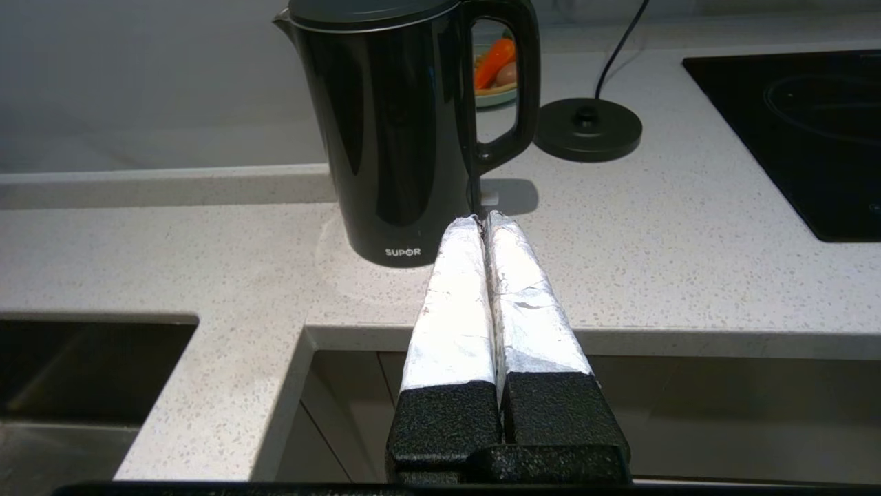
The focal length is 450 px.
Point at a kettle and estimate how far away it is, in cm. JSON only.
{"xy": [387, 57], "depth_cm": 30.6}
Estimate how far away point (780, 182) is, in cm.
47.2
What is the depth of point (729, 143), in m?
0.534
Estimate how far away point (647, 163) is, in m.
0.520
